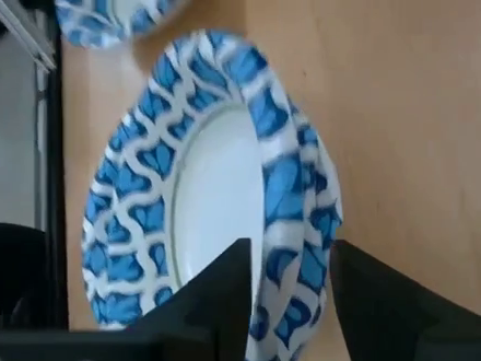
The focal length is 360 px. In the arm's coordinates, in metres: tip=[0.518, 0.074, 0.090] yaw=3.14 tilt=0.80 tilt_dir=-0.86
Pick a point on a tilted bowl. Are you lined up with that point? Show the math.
Tilted bowl: pixel (293, 235)
Where the gripper would land if it went straight down: (300, 257)
Gap right in the image ≈ 0.005 m
Gap up in the image ≈ 0.005 m
Image right, in the arm's axes = (cos(yaw), sin(yaw)) = (cos(3.14), sin(3.14)) = (-1.000, 0.002)
Image up, in the arm's axes = (-sin(yaw), cos(yaw)) = (-0.002, -1.000)
Move = gap right × image right + gap up × image up = 0.005 × (-1.000, 0.002) + 0.005 × (-0.002, -1.000) = (-0.005, -0.005) m
Target = tip + move = (0.518, 0.074) + (-0.005, -0.005) = (0.513, 0.069) m
Distance to move = √((-0.005)² + (-0.005)²) = 0.007 m
Lined up (within 0.02 m)? 0.007 < 0.02, so yes
